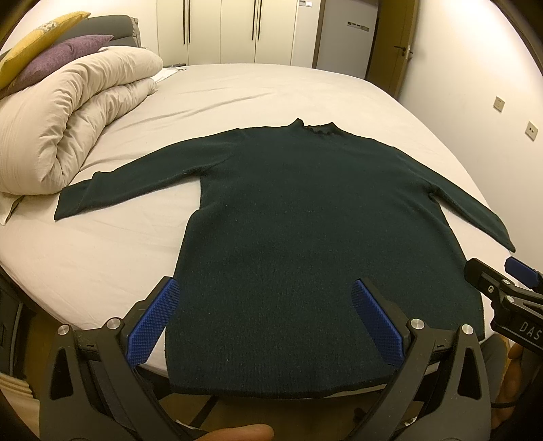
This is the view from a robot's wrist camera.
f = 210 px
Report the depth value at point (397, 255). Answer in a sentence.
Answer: Its depth is about 0.302 meters.
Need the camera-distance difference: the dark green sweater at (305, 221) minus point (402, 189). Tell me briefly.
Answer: Estimated -0.072 meters.
